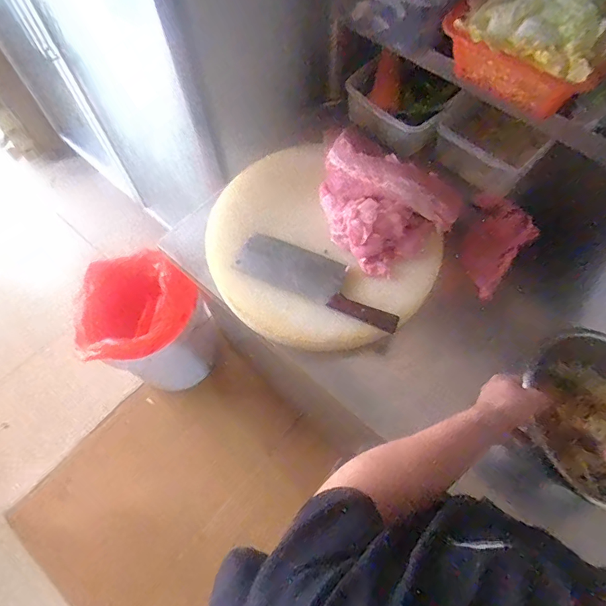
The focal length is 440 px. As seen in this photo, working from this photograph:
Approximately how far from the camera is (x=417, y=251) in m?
0.77

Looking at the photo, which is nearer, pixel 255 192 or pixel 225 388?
pixel 255 192

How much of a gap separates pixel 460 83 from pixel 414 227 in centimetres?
24.0

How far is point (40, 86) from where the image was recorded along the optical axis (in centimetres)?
149.4

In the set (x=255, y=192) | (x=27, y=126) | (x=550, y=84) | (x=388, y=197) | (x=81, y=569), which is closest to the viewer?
(x=550, y=84)

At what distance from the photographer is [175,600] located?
1.34m

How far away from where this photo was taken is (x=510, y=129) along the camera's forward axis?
711 millimetres

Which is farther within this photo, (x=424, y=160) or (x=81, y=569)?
(x=81, y=569)

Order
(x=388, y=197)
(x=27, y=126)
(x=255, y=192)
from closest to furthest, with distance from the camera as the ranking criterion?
(x=388, y=197) < (x=255, y=192) < (x=27, y=126)

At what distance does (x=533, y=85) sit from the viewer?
0.59 meters

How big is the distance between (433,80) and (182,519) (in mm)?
1402

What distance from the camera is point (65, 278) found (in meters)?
1.77

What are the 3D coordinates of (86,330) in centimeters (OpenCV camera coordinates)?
(-57.0, 7.1, 120.1)

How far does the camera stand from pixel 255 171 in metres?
0.87

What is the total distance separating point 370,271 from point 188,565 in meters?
1.15

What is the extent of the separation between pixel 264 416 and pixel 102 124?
1.02 metres

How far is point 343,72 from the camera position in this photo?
866 millimetres

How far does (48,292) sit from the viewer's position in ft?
5.72

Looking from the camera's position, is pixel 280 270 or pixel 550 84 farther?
pixel 280 270

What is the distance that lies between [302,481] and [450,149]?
1099mm

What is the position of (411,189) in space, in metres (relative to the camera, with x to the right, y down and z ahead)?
(0.187, -0.195, 0.744)

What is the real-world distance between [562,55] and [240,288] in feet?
1.86

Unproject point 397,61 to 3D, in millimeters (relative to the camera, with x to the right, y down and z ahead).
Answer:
(170, -432, 769)
